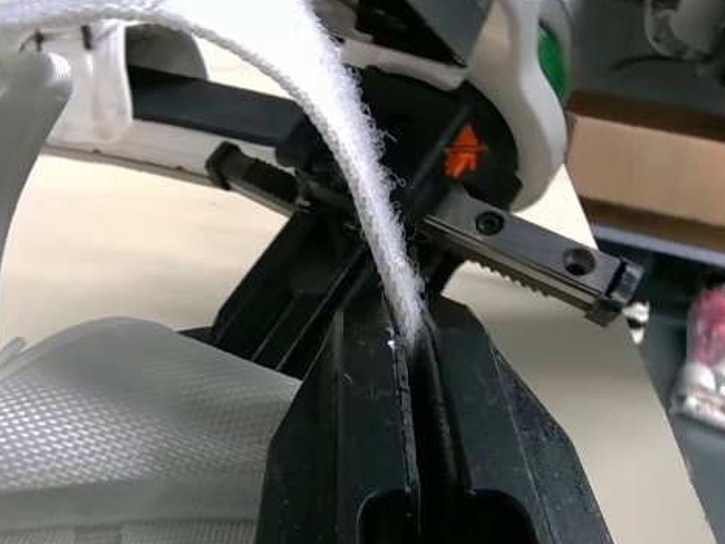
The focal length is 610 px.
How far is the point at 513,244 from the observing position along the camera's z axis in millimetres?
125

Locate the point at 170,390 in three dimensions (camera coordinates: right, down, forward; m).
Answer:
(-0.029, 0.018, 0.091)

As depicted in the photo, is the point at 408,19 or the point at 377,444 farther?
the point at 408,19

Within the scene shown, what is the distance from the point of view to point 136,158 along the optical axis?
0.326 metres

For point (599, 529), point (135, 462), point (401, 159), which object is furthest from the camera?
point (401, 159)

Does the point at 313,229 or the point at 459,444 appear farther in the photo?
the point at 313,229

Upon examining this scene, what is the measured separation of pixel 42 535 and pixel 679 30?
19.9 centimetres

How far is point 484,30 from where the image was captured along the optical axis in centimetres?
11.3

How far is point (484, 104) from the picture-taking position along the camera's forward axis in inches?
5.17

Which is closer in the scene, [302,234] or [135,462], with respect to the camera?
[135,462]

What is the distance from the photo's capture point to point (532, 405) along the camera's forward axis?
2.74 inches

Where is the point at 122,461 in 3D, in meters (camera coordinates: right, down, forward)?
(-0.034, 0.027, 0.086)

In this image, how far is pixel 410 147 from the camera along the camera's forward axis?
0.123m

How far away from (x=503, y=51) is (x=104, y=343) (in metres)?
0.090

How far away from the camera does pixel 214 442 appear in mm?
85

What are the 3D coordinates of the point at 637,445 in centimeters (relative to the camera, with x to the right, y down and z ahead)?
(9.0, 5.7, 20.1)

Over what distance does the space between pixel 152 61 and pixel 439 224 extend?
30.7 cm

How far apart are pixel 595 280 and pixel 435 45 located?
5.5 centimetres

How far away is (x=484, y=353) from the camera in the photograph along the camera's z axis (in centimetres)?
7.4

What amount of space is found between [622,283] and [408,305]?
2.42 inches

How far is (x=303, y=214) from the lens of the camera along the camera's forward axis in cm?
14.0

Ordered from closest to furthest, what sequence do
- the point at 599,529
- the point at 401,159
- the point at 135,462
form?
the point at 599,529, the point at 135,462, the point at 401,159

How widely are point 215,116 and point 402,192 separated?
229mm
